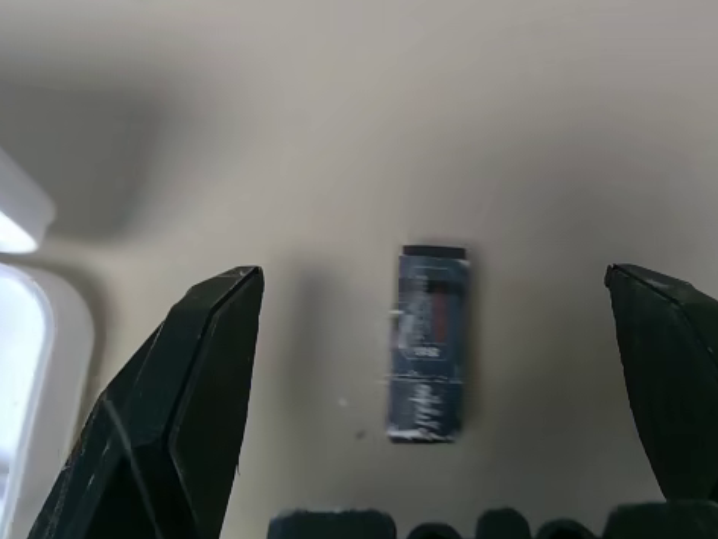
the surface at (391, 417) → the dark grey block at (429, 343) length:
1.7 cm
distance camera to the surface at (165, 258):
14.6 cm
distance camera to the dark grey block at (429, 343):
12.7 cm
